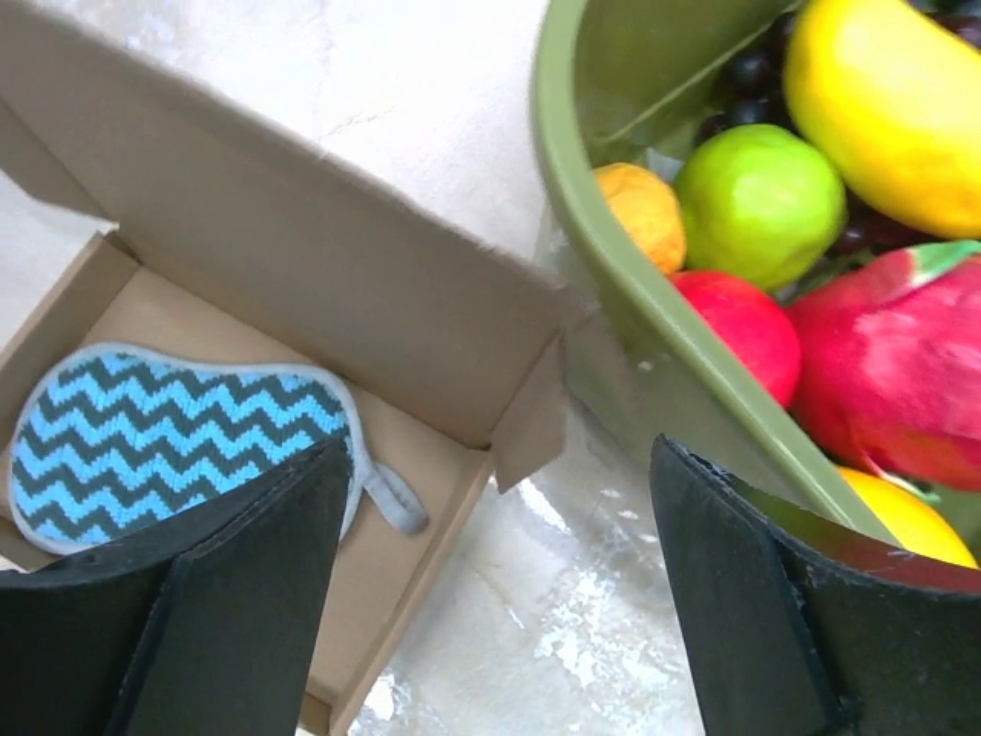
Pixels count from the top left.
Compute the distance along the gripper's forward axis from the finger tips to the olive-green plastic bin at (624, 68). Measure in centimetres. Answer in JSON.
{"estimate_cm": 14.3}
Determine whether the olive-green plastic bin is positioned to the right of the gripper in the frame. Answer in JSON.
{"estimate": true}
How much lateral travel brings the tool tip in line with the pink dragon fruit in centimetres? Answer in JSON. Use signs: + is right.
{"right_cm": 13.9}
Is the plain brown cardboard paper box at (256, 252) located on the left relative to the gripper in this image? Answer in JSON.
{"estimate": true}
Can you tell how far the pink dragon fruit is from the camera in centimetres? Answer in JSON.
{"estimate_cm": 21.5}
